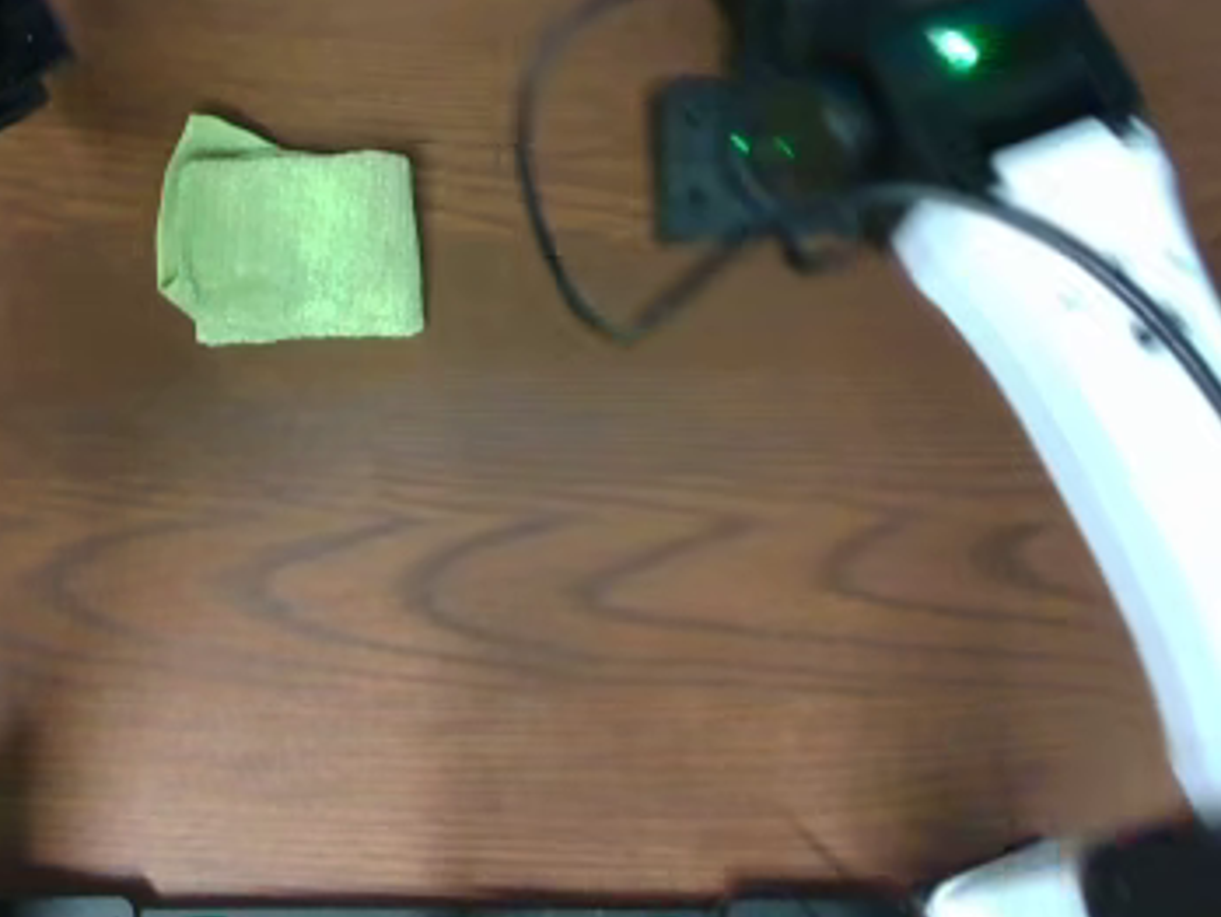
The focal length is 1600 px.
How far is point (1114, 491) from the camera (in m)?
0.44
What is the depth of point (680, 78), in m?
0.64
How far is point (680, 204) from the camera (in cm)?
63.8
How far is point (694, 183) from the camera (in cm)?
63.8
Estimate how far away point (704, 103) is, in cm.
63.9
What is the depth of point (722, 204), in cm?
63.8
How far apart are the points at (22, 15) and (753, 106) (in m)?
0.35
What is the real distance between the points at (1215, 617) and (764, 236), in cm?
26.5
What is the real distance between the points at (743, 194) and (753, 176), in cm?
2.7
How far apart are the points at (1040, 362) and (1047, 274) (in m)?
0.03
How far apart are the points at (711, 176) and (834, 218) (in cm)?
5.2
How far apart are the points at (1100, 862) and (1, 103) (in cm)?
56.3
